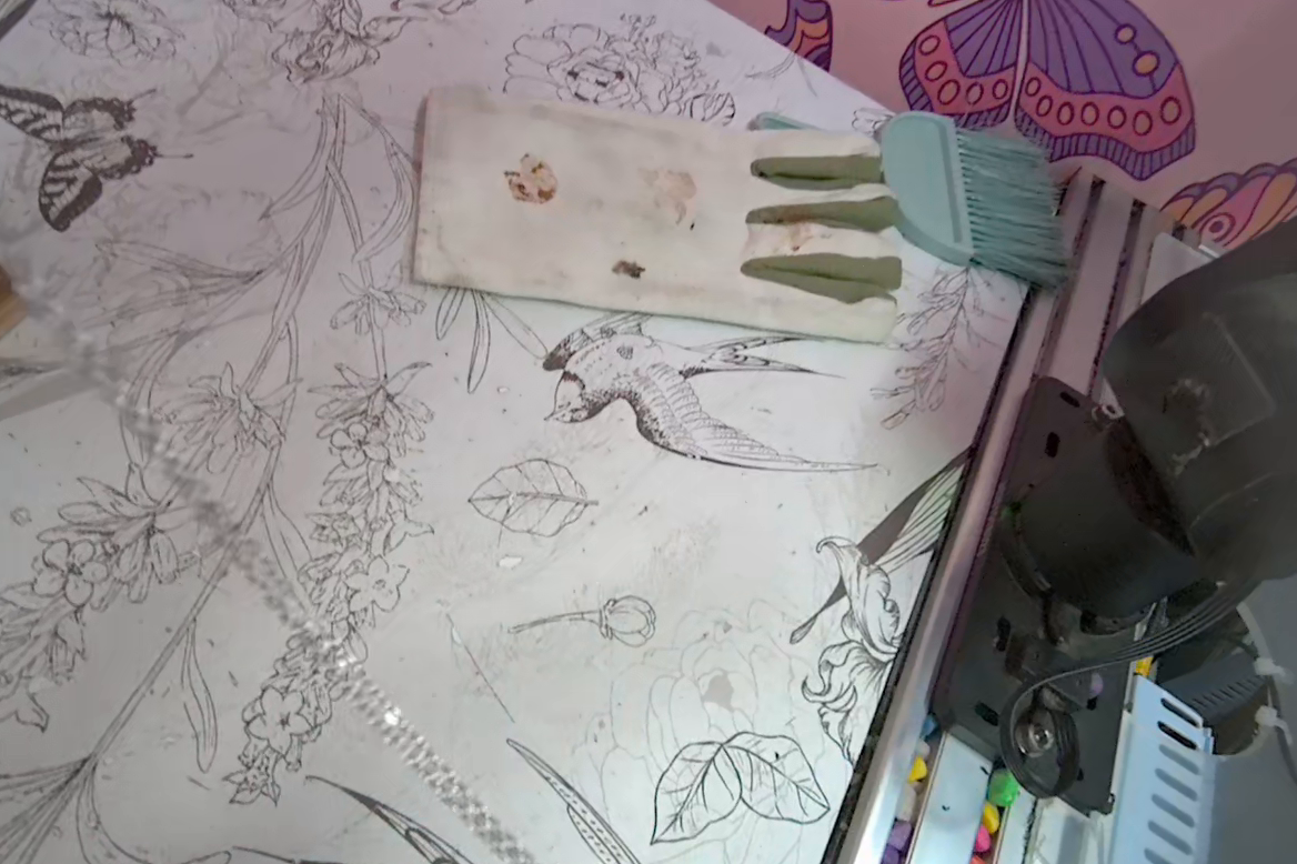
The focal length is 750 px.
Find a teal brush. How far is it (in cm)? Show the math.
Location: (974, 183)
Opposite edges: (883, 171), (1056, 219)
Apparent size = sqrt((1056 - 883)^2 + (219 - 171)^2) = 180 px
Real size: about 11.1 cm
Distance from the camera = focal length * real size / apparent size = 750 * 11.1 / 180 = 46.2 cm
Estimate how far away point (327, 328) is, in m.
0.32
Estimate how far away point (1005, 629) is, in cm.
31.1
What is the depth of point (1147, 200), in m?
0.50
